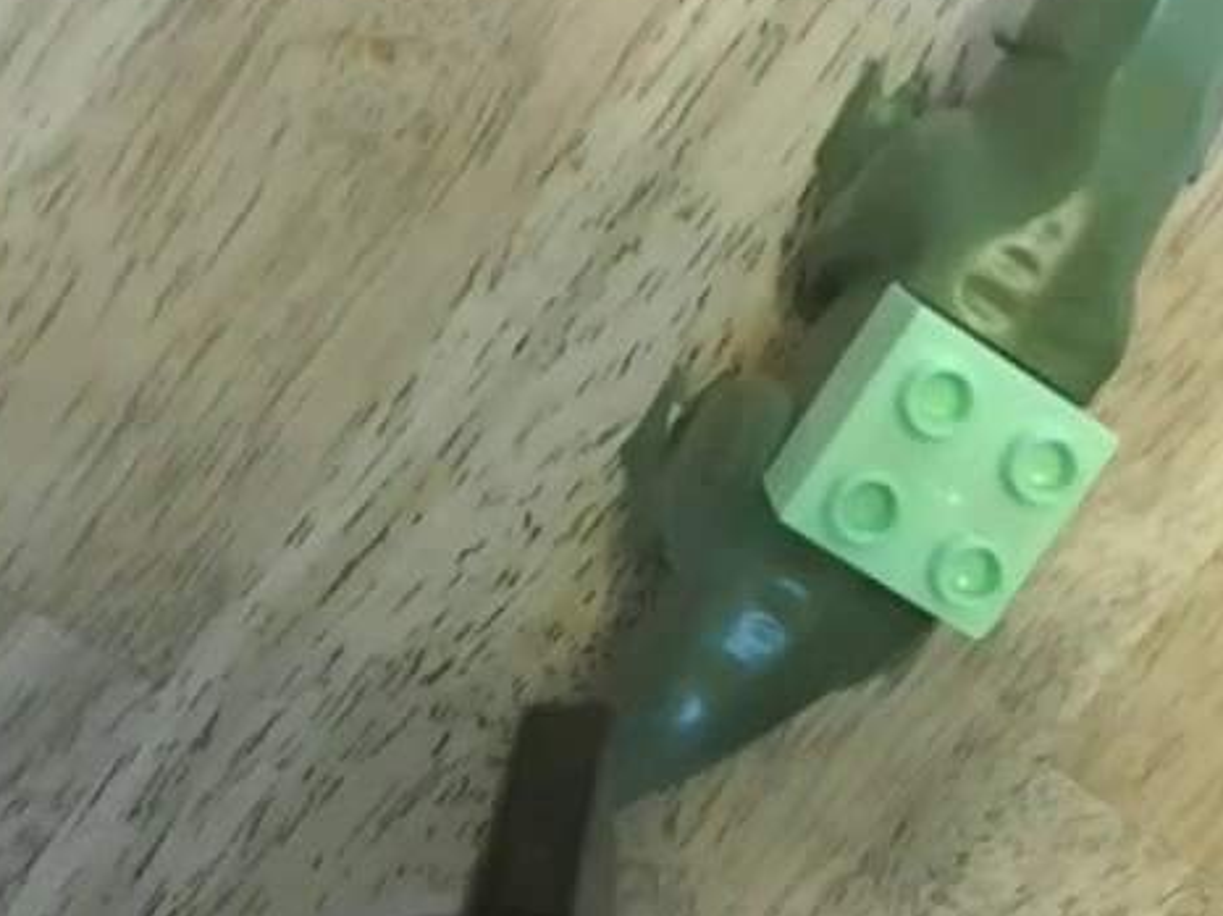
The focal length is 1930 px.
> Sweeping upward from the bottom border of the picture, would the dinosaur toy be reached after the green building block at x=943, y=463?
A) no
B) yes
B) yes
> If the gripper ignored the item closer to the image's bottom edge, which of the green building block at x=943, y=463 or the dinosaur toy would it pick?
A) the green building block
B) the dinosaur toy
B) the dinosaur toy
